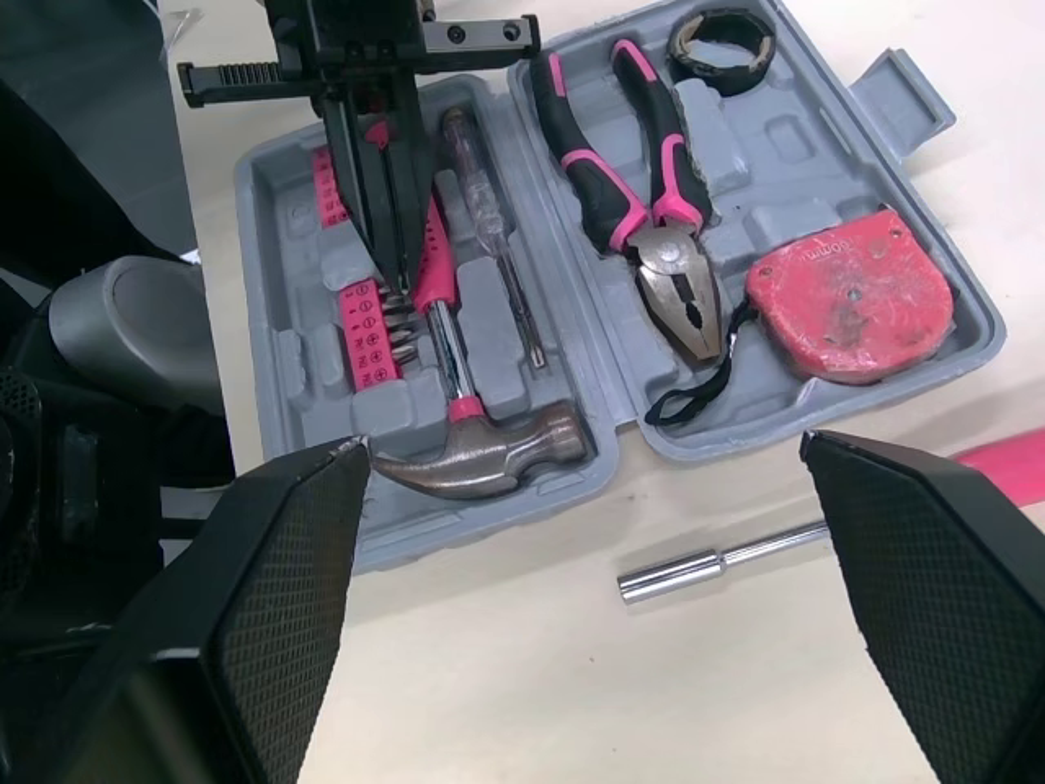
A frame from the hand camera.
(1) Can you tell whether the red tape measure at (849,301) is broader than 100 mm?
(A) Yes
(B) No
Solution: (B)
(2) How far is the black tape roll at (727,33) from where the picture was taken?
(A) 274 mm
(B) 123 mm
(C) 410 mm
(D) 183 mm
Solution: (A)
(3) Between the slim screwdriver at (492,229) and the red tape measure at (849,301), which is at greater depth?
(A) the slim screwdriver
(B) the red tape measure
Solution: (A)
